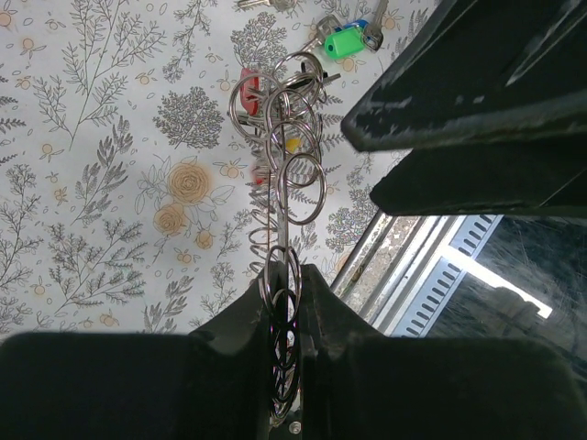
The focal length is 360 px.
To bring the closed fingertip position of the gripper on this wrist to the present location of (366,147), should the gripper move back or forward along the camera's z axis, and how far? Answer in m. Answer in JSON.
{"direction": "back", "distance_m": 0.061}

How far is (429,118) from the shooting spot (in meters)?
0.081

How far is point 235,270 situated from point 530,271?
13.77 inches

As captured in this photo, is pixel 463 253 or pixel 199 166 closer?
pixel 199 166

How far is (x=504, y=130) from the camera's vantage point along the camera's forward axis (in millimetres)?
77

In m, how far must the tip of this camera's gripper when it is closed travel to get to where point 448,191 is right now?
0.070

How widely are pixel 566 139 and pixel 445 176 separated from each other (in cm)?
3.9

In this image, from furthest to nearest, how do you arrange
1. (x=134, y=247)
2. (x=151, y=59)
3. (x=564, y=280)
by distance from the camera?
(x=564, y=280) > (x=134, y=247) > (x=151, y=59)

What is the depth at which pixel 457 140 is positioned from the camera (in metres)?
0.082

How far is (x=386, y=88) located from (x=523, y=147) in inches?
2.59

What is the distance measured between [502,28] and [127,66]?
1.065 feet

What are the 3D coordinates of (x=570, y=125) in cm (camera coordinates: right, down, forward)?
(5.8, -2.1, 7.5)

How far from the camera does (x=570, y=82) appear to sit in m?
0.071

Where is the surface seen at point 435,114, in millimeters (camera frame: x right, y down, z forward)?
(32, -25, 81)

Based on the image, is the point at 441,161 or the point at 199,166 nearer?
the point at 441,161

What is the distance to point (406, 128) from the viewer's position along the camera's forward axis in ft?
0.271

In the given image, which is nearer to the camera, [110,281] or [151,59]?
[151,59]

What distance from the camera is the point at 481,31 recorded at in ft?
0.267

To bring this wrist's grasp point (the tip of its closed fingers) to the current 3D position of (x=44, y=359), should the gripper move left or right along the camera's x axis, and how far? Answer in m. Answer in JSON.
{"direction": "left", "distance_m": 0.019}

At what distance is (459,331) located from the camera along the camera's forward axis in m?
0.423

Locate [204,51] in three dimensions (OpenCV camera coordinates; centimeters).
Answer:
(-8.4, -15.9, 32.6)

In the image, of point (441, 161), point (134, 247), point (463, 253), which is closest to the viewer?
point (441, 161)

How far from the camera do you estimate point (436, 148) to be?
5.13 inches

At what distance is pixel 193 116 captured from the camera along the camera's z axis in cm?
33.4

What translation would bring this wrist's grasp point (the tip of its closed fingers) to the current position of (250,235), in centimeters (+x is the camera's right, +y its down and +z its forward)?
(-4.2, -0.8, 21.3)

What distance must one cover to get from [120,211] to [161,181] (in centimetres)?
4.9
